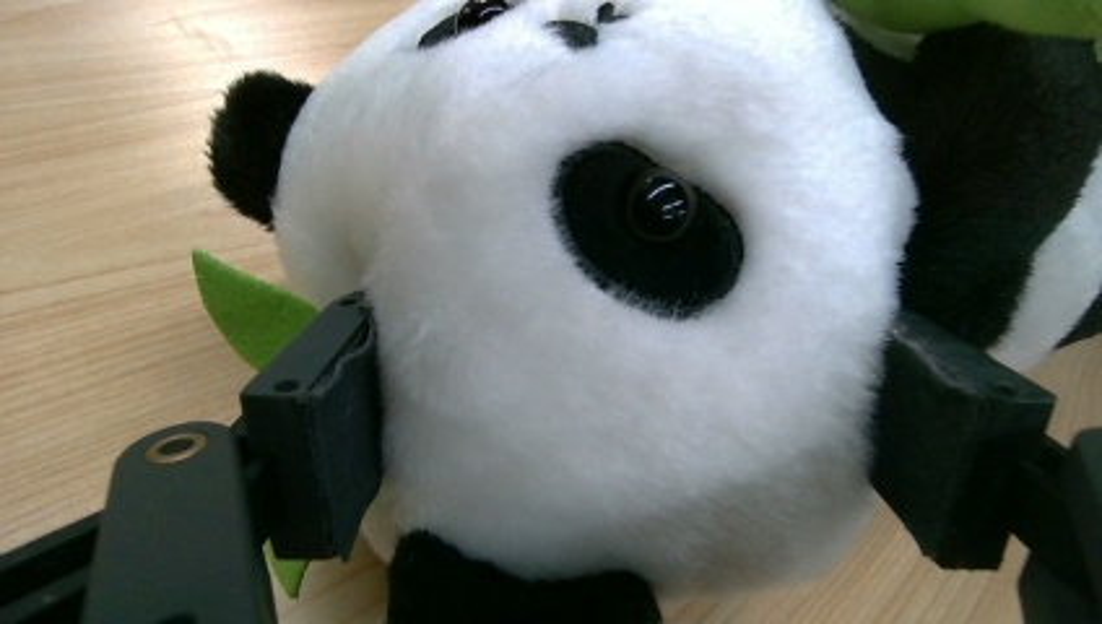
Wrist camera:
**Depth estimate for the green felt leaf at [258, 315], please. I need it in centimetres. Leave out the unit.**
11.8

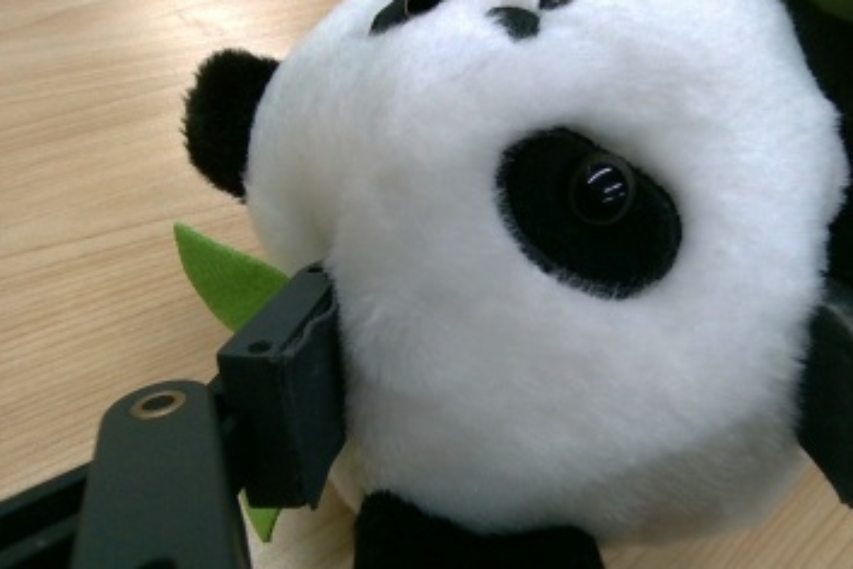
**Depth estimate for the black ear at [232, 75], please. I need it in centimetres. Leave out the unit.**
9.4

